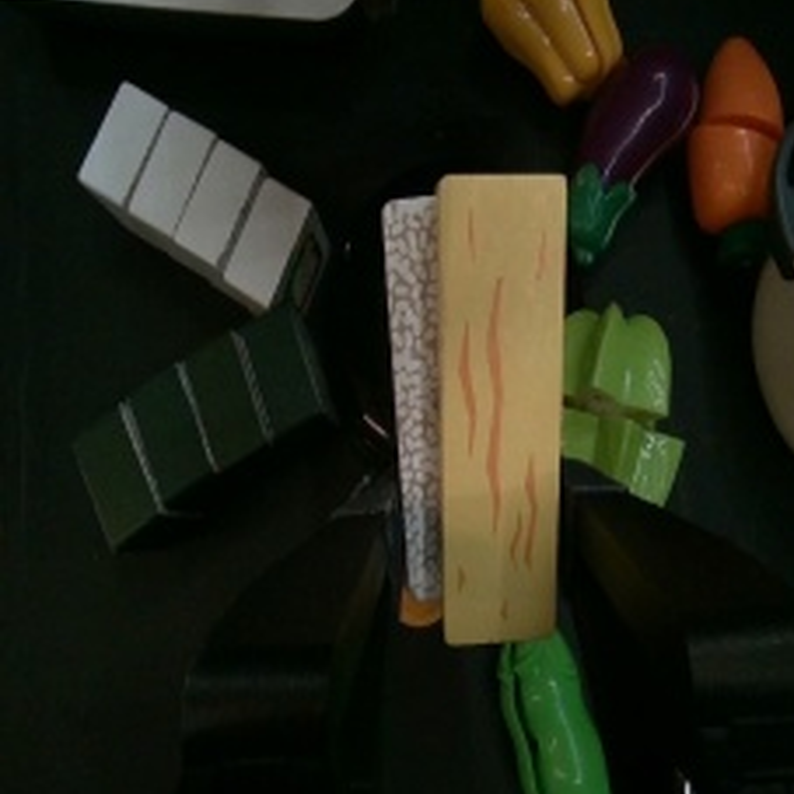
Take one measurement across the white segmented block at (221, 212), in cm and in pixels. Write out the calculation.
True size ≈ 2.3 cm
Opposite edges: (189, 199), (244, 221)
Apparent size = √((244 - 189)² + (221 - 199)²) = 59 px
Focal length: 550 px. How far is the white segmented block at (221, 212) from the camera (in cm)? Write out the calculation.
Distance = focal length × true size / apparent size = 550 × 2.3 / 59 = 21.4 cm
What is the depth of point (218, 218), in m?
0.210
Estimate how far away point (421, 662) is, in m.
0.223
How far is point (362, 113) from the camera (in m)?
0.259
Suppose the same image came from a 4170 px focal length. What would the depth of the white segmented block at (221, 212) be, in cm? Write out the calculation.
Distance = focal length × true size / apparent size = 4170 × 2.3 / 59 = 162.6 cm
